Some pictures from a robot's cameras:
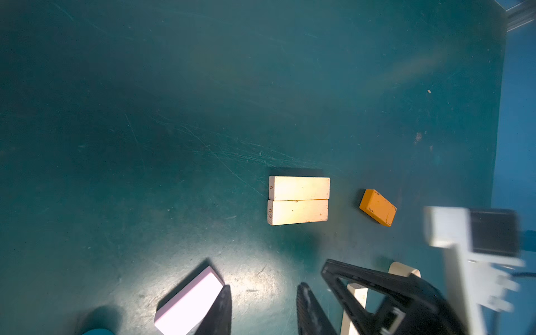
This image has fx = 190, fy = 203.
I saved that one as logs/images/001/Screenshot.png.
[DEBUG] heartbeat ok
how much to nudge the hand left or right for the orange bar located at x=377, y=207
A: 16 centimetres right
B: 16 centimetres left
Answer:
A
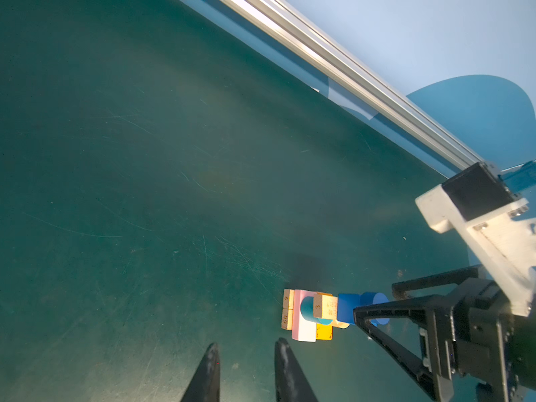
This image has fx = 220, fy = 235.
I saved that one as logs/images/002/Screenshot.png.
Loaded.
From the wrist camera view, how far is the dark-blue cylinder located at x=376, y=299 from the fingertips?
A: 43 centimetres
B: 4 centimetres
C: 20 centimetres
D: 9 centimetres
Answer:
C
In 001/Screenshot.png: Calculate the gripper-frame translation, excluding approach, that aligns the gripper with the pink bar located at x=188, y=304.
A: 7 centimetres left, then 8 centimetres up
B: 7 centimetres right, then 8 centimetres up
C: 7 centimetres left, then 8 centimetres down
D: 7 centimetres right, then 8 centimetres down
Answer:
C
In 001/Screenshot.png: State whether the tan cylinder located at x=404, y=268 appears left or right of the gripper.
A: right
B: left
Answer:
A
